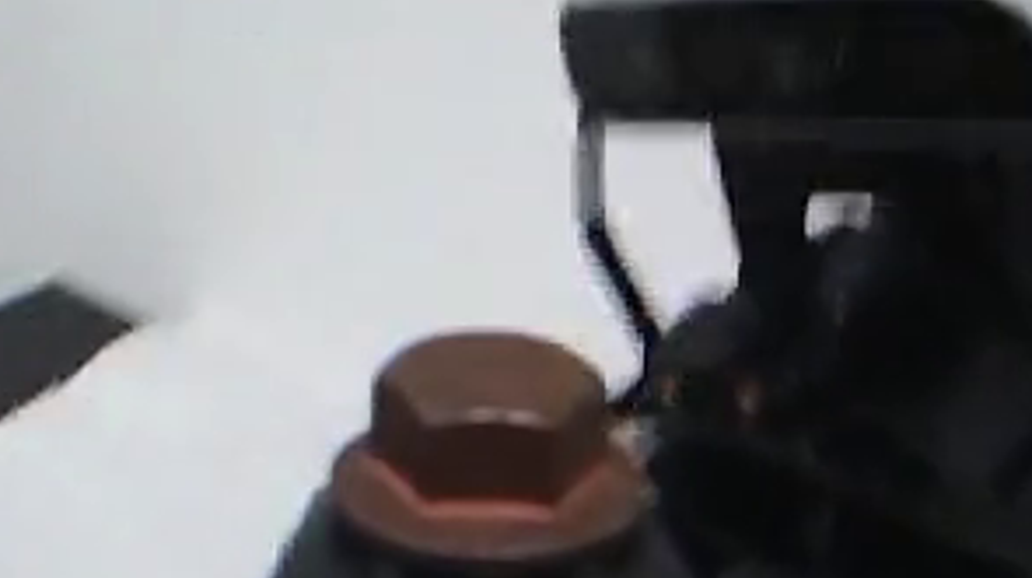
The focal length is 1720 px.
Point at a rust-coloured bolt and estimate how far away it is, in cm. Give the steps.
Position in the image: (488, 460)
Edge pixels: (344, 450), (624, 450)
Size in pixels = 624 - 344 = 280 px
True size ~ 1.9 cm
Distance = focal length * true size / size in pixels = 1720 * 1.9 / 280 = 11.7 cm
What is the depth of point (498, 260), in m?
0.760
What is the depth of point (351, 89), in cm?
77.0
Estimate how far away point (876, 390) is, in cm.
21.7
